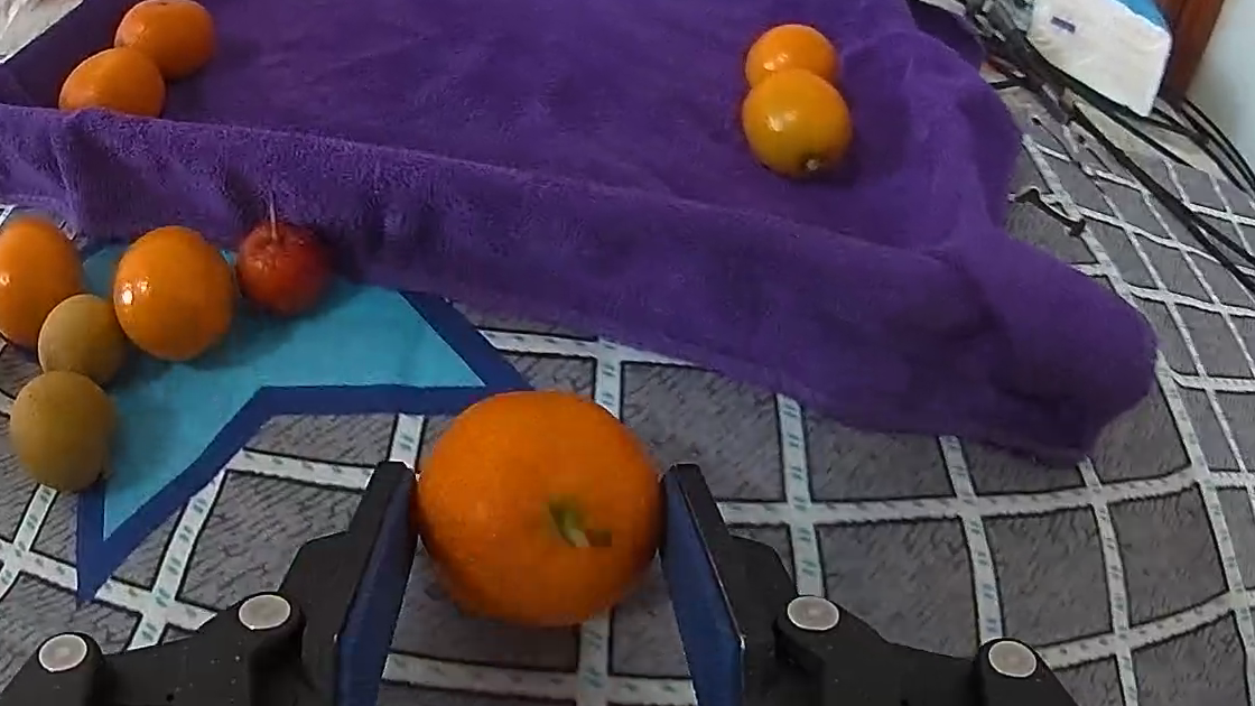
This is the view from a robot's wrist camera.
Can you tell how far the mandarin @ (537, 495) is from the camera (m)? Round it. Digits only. 0.10
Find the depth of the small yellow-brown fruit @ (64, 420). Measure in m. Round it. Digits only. 0.12
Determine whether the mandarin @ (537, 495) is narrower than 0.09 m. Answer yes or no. Yes.
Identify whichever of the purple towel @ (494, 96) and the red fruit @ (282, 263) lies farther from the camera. purple towel
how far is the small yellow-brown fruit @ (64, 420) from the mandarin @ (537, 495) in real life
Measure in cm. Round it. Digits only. 10
